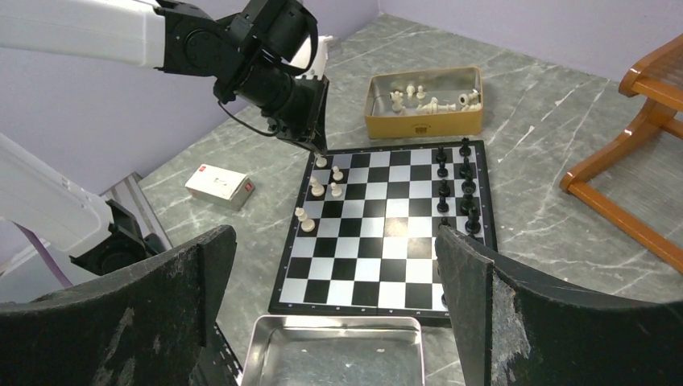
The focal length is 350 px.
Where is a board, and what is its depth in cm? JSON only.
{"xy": [359, 267], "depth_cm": 45.2}
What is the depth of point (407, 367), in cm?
38.0
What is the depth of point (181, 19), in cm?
32.2
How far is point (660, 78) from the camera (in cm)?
34.4
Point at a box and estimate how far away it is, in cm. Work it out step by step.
Pixel: (217, 185)
Edge pixels: (214, 204), (225, 169)
Size in the image = √((225 - 214)² + (204 - 169)²) = 37 px
Physical size ≈ 6.2 cm
Distance from the camera = focal length × physical size / size in the image = 350 × 6.2 / 37 = 58.6 cm
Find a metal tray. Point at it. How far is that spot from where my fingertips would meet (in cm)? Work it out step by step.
Where the fingertips would meet: pixel (334, 235), depth ≈ 14.9 cm
Metal tray: pixel (309, 350), depth ≈ 41.7 cm
Ahead = object depth - fingertip depth = 41.7 - 14.9 = 26.8 cm
Right of the fingertips ≈ -4.0 cm
Down from the fingertips ≈ 17.2 cm
Total distance = √(ahead² + right² + down²) = √(26.8² + (-4.0)² + 17.2²) = 32.1 cm
